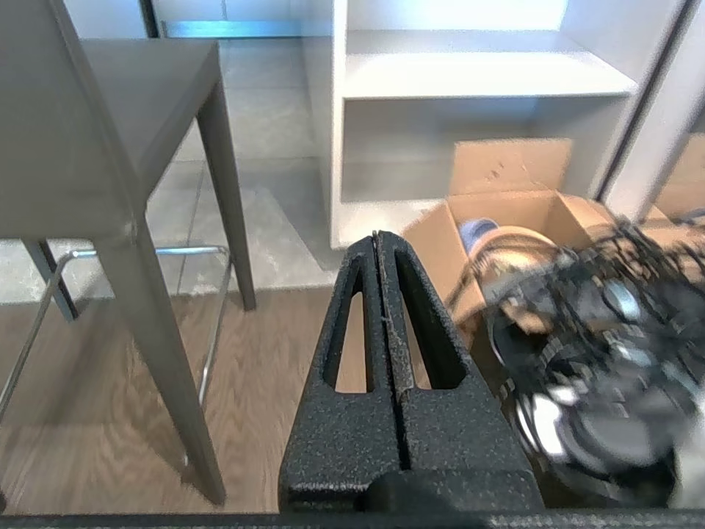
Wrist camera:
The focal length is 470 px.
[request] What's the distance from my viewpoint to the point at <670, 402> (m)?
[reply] It's 0.558 m away.
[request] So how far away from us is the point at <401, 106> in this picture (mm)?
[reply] About 1247 mm from the camera.
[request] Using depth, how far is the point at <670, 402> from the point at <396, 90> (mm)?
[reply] It comes to 620 mm.
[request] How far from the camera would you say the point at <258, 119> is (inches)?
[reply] Roughly 68.2 in.
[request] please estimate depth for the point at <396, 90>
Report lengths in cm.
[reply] Roughly 83.8 cm.
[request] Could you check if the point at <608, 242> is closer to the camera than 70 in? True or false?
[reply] true
